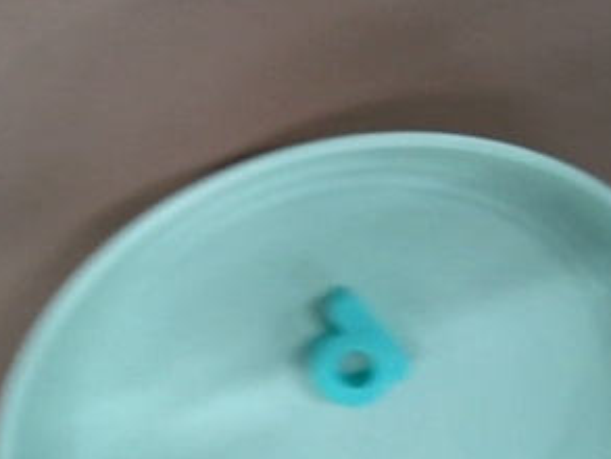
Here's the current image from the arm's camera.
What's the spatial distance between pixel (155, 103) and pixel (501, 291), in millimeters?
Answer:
104
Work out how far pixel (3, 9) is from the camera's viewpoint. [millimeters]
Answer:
184
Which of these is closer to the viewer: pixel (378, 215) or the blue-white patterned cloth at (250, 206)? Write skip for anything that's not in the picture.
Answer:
skip
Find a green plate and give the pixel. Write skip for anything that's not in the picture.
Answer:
(534, 405)
